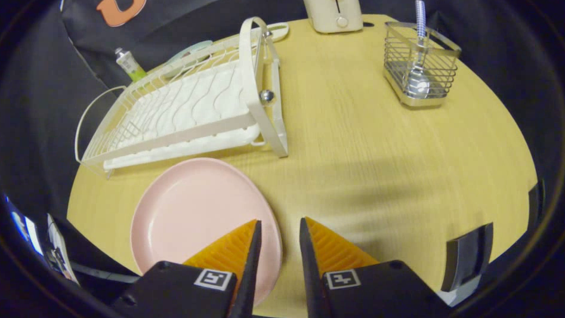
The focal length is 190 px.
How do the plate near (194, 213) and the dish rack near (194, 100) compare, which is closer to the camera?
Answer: The plate.
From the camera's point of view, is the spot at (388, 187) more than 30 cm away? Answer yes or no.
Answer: No.
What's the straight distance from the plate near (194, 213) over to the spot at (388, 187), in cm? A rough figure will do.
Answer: Around 21 cm.
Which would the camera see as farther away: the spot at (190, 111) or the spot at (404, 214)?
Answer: The spot at (190, 111).
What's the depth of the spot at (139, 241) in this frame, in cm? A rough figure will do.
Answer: Around 18 cm.
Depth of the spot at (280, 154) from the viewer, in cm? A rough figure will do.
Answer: Around 21 cm.
